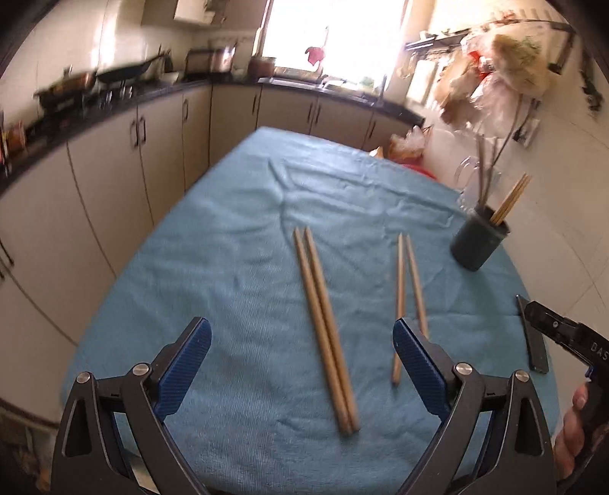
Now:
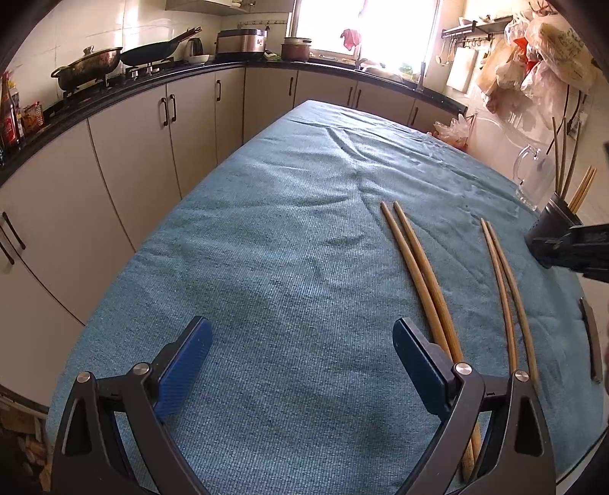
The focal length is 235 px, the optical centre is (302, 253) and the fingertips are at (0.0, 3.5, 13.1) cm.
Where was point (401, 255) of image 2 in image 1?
[301, 269]
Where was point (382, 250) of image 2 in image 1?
[287, 265]
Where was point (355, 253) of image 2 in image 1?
[265, 268]
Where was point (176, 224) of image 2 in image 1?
[148, 251]
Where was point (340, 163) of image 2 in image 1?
[269, 195]
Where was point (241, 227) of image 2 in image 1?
[189, 252]
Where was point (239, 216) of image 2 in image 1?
[189, 244]
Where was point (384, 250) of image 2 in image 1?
[288, 265]
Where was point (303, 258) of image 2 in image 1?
[228, 273]
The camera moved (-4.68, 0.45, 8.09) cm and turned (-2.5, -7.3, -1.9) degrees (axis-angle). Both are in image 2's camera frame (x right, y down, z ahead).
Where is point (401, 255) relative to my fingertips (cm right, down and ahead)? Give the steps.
Match in image 1: (301, 269)
Lens distortion: too large to triangulate
Estimated depth ≈ 17.3 cm
Right of the camera ≈ 7.8 cm
Down from the camera ≈ 0.1 cm
From the fingertips = (right, down, depth) − fingertips = (7.8, 0.1, 17.3) − (0.0, 3.5, 13.1) = (7.8, -3.4, 4.2) cm
Between the fingers? no
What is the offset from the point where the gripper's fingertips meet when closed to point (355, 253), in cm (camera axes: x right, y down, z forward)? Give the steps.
Match in image 1: (265, 268)
Lens distortion: small
Without the rotation = (265, 268) rotated by (2.5, 7.3, 1.9) degrees = (295, 257)
Shift in x = 295 − 355 = -60 px
Pixels from centre = 295 − 302 = -7 px
Depth = (focal length × move right − pixels from centre × move ahead) / shift = (235 × (-4.68) − (-7) × 8.09) / (-60) = (-1099.8 − (-56.63)) / (-60) = -1043.17 / (-60) = 17.4 cm
Right of the camera = (x − centre x) × depth / focal length = (355 − 302) × 17.4 / 235 = 3.9 cm
Down from the camera = (y − centre y) × depth / focal length = (253 − 253) × 17.4 / 235 = 0.0 cm
From the fingertips = (right, down, depth) − fingertips = (3.9, 0.0, 17.4) − (0.0, 3.5, 13.1) = (3.9, -3.5, 4.3) cm
Between the fingers? no
